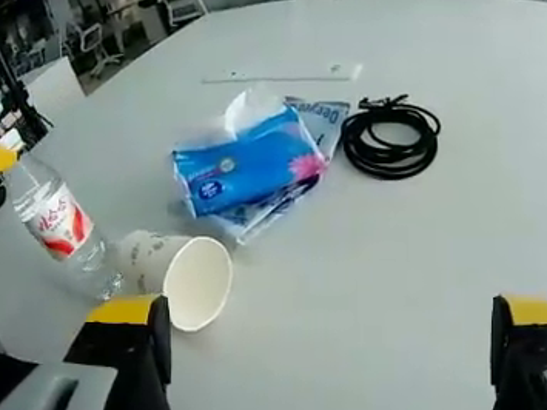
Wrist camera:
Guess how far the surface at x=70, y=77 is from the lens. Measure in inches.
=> 72.6 in
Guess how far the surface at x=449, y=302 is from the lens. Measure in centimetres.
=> 21.7 cm
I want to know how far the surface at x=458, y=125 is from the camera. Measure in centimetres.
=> 34.2 cm
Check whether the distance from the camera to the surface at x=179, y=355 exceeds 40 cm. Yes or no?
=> No
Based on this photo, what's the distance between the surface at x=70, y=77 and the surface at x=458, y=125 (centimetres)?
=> 236.7 cm
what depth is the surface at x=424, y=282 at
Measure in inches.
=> 9.3 in
